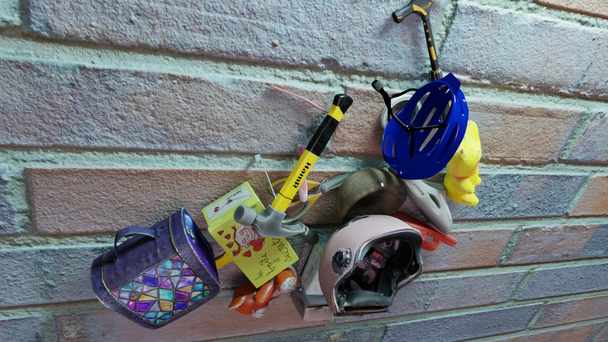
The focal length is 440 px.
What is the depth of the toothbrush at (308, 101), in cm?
84.9
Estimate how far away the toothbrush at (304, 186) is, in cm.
92.3
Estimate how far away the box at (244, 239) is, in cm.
94.4
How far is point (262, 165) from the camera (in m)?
0.802
